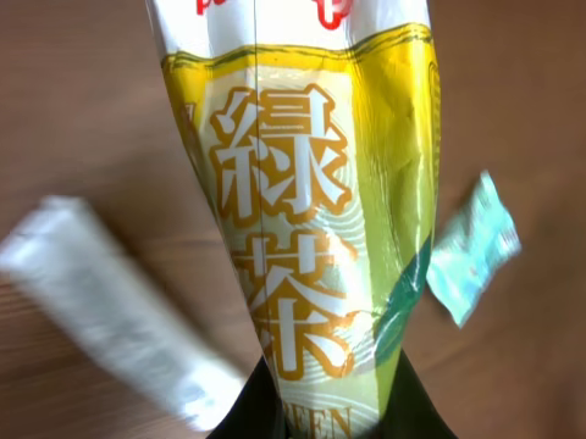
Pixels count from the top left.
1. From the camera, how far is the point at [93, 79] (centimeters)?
30.7 cm.
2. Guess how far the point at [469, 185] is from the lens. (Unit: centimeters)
40.8 cm.
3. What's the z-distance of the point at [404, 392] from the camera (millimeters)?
63 mm.
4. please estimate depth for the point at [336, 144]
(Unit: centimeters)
6.4 cm.
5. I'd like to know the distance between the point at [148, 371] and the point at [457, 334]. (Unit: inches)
11.8 in.
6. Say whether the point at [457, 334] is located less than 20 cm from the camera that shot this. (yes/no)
No.
